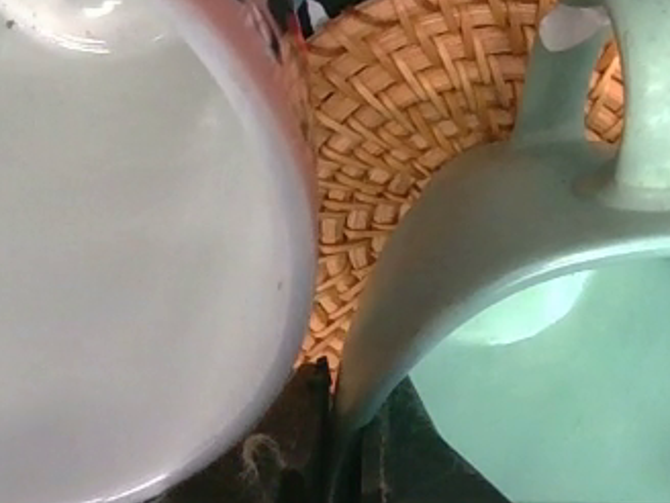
**The spot at pixel (444, 17) is it farther from camera than the spot at pixel (256, 101)? (yes/no)**
yes

**The spot at pixel (37, 270) is it farther from camera than the spot at pixel (450, 50)? (yes/no)**
no

**The spot at pixel (556, 471) is it farther from camera than the spot at pixel (15, 297)? (yes/no)**
yes

**How far is the spot at pixel (280, 487) from me, looking through this camera?**
approximately 3.6 inches

**Find the real distance, not the image one, between the spot at pixel (280, 487) and the spot at pixel (256, 101).**
approximately 1.8 inches

